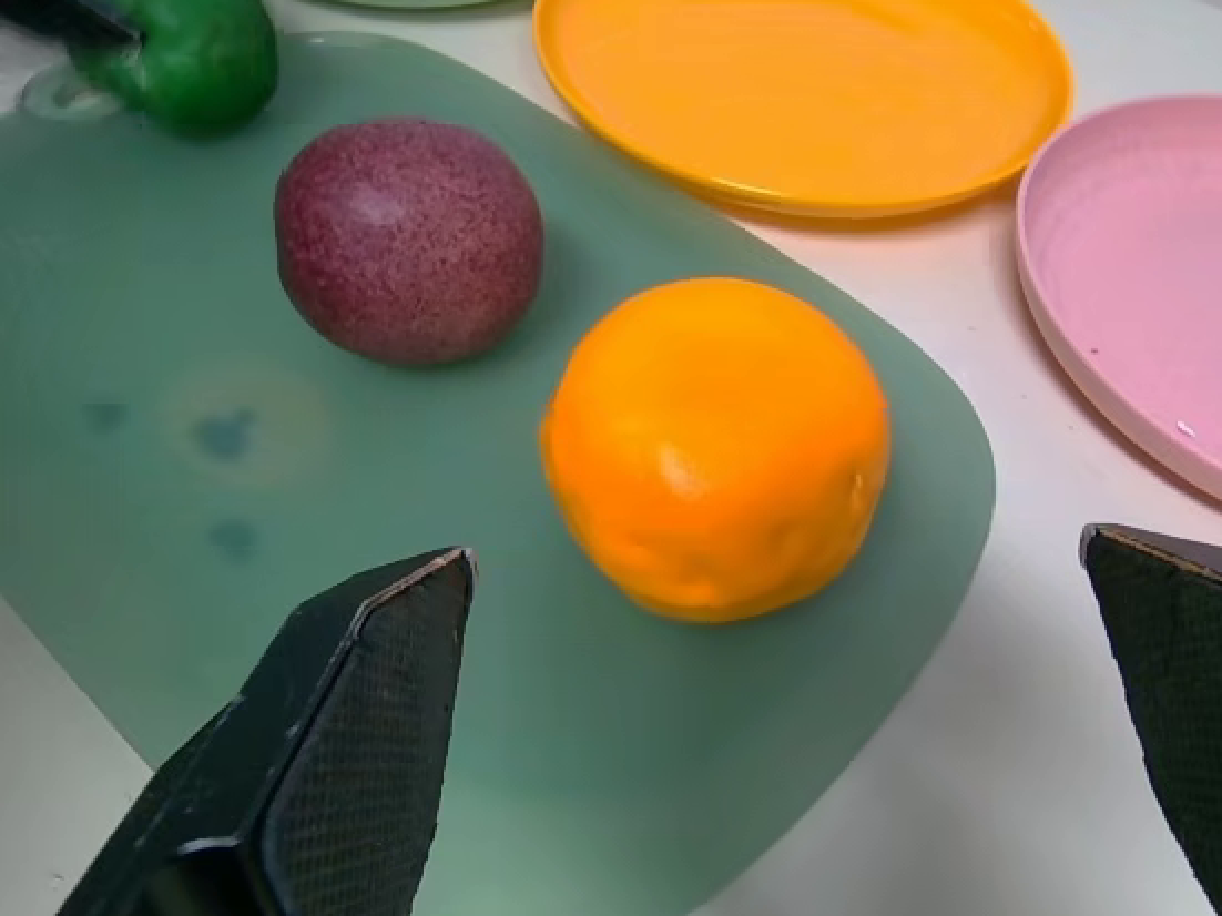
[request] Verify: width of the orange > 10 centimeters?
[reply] No.
